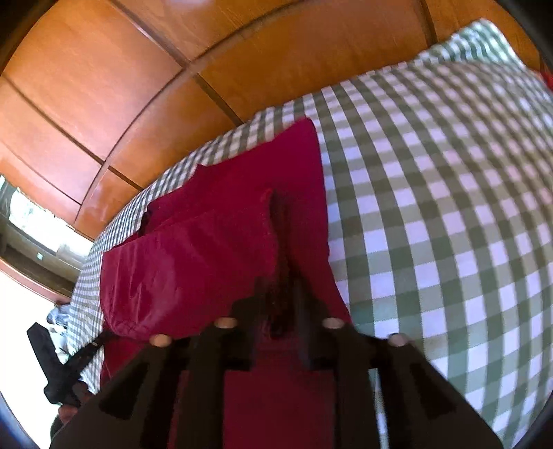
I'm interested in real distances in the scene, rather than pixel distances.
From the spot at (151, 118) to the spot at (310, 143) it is 0.34 meters.
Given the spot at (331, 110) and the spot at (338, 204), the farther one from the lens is the spot at (331, 110).
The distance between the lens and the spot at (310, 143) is 0.19 meters.
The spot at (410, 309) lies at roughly 0.10 meters from the camera.
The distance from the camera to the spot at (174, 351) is 0.07 meters.
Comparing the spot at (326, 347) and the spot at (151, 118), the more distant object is the spot at (151, 118).
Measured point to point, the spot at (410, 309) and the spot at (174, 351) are 0.12 meters apart.
